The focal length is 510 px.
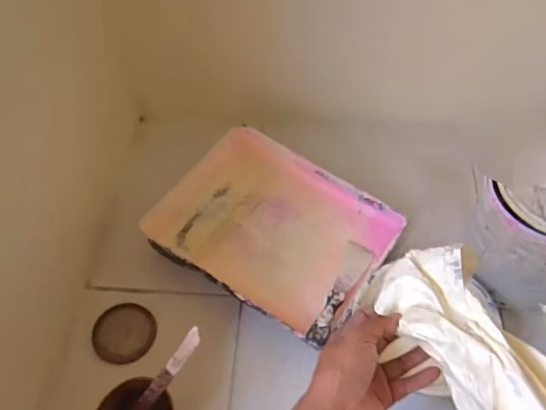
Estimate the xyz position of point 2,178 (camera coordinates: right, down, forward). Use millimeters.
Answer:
(-343, -33, 649)

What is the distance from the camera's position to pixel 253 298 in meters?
0.806

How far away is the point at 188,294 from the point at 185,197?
0.193 meters

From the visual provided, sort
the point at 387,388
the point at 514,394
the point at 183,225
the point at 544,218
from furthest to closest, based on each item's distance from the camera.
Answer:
the point at 183,225 → the point at 544,218 → the point at 387,388 → the point at 514,394

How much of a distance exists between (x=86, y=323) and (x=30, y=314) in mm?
144

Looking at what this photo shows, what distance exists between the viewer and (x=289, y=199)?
0.914 meters

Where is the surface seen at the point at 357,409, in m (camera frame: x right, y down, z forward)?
(0.061, 0.149, 0.364)

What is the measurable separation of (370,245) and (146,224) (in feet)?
1.244

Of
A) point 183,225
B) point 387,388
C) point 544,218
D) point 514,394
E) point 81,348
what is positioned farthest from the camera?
point 183,225

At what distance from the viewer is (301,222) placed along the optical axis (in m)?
0.884

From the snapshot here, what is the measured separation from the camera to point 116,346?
77.3 cm

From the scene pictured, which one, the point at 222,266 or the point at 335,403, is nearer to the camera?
the point at 335,403

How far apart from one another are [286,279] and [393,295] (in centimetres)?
38.3

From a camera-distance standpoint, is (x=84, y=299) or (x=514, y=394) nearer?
(x=514, y=394)

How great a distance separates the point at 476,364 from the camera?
0.367 m

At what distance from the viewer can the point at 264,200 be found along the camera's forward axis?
926 mm

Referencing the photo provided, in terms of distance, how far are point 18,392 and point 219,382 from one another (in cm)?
27.2

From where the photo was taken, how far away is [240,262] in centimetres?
85.1

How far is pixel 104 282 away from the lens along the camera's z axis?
88.8 centimetres

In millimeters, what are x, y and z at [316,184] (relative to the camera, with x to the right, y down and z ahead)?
(77, -36, 902)

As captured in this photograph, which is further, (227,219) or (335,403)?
(227,219)

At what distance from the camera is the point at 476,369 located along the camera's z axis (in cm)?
36.6
